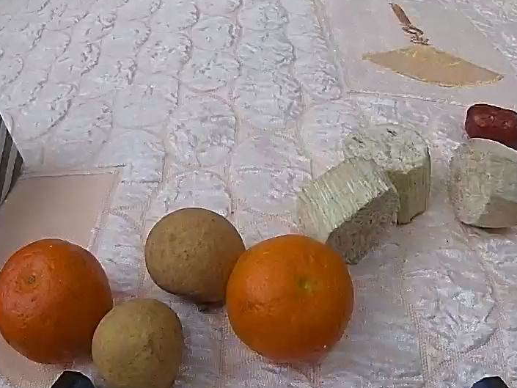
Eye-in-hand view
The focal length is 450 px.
Leave the rightmost of the two items and take the other. Which one gets taken, the orange located at (288, 289) or the brown fruit located at (496, 124)?
a: the brown fruit
b: the orange
=> b
If a printed copy of the photo were rotated by 180 degrees twice, where would the brown fruit located at (496, 124) be, right or left?
a: left
b: right
=> b
With fake shallow focus locked on the nearest part of the scene, which of the orange located at (288, 289) or the brown fruit located at (496, 124) would look crisper?
a: the orange
b: the brown fruit
=> a
